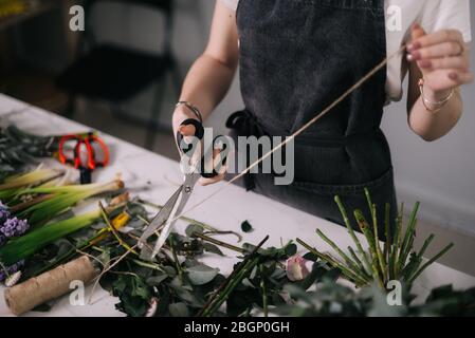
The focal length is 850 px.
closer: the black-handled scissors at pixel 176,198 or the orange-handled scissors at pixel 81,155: The black-handled scissors.
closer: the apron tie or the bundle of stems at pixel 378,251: The bundle of stems.
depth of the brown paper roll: 4 ft.
